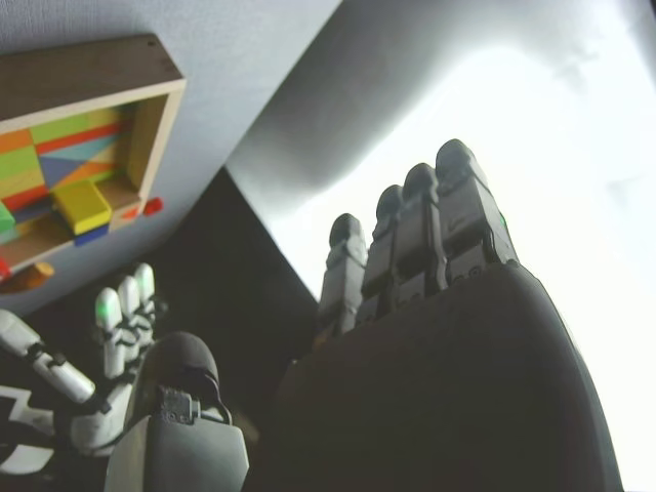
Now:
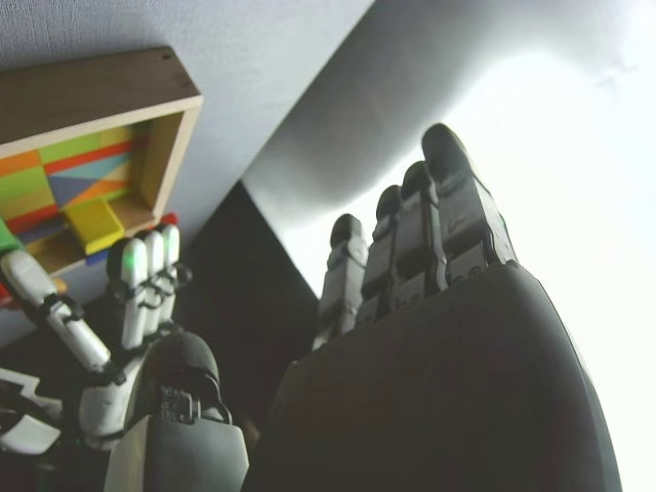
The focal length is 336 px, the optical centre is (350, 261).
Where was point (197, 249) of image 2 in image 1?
[183, 237]
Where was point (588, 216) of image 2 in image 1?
[555, 200]
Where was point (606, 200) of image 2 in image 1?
[571, 184]
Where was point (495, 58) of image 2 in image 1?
[468, 48]
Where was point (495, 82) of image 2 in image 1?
[468, 71]
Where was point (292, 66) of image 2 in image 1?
[271, 53]
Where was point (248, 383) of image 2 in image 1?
[235, 368]
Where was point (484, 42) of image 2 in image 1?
[457, 32]
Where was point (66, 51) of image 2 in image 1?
[59, 37]
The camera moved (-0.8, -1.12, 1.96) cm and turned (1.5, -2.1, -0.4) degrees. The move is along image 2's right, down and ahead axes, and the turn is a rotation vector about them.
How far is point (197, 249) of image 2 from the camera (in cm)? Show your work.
Match in image 1: (183, 237)
Lens distortion: small
With the camera's turn undone = (183, 237) rotated by (-1.5, 2.1, 0.4) degrees = (198, 245)
Disparity in y = 245 − 249 = -4 px, too small to triangulate
Estimated depth ≈ 78.0 cm
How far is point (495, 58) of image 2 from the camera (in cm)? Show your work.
Match in image 1: (468, 48)
Lens distortion: small
With the camera's turn undone = (468, 48) rotated by (-1.5, 2.1, 0.4) degrees = (481, 58)
Disparity in x = 481 − 495 = -14 px
Pixels from centre = 481 − 350 = 131 px
Depth = (focal length × move right − pixels from centre × move ahead) / disparity = (336 × (-0.8) − 131 × 1.96) / (-14) = (-268.8 − 256.76) / (-14) = -525.56 / (-14) = 37.5 cm
